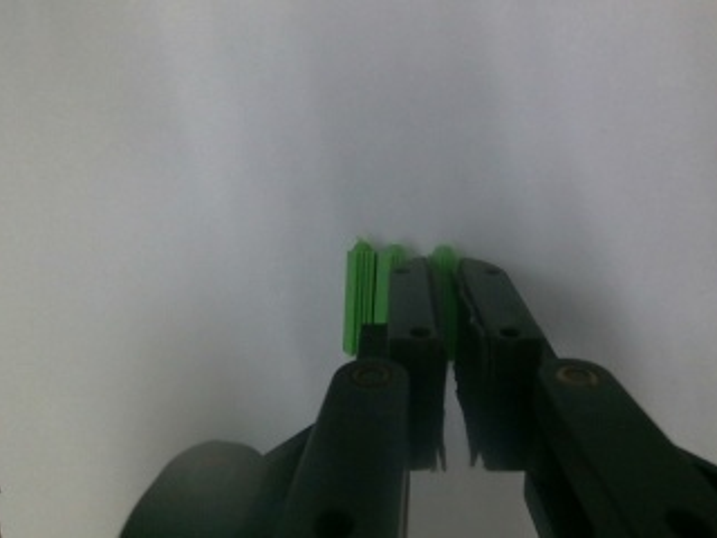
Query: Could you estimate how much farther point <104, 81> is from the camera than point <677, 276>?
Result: About 3.9 centimeters
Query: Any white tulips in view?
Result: Nope
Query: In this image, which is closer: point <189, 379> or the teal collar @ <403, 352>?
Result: This photo doesn't show any teal collar.
